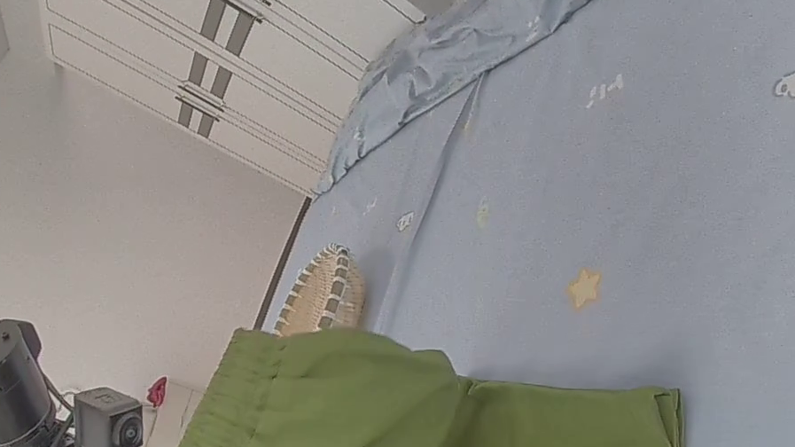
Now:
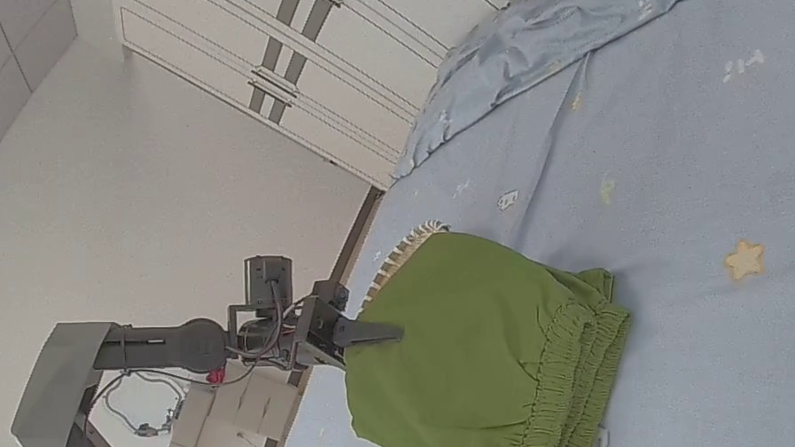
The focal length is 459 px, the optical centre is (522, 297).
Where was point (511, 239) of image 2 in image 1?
[403, 262]
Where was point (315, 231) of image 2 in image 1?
[248, 243]
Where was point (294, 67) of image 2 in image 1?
[220, 82]
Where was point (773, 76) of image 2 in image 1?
[628, 102]
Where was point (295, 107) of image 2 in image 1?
[223, 121]
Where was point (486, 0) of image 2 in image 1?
[403, 14]
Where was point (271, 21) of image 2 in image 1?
[196, 37]
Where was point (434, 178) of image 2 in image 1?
[349, 196]
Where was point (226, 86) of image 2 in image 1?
[154, 101]
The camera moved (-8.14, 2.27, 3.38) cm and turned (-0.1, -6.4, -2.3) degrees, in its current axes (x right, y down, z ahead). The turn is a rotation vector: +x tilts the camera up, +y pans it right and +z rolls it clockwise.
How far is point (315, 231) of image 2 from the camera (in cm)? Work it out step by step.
Same point in image 1: (248, 243)
Lens distortion: too large to triangulate
Estimated depth: about 344.0 cm
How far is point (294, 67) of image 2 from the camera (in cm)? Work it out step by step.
Same point in image 1: (220, 82)
Lens distortion: too large to triangulate
Estimated depth: about 179.2 cm
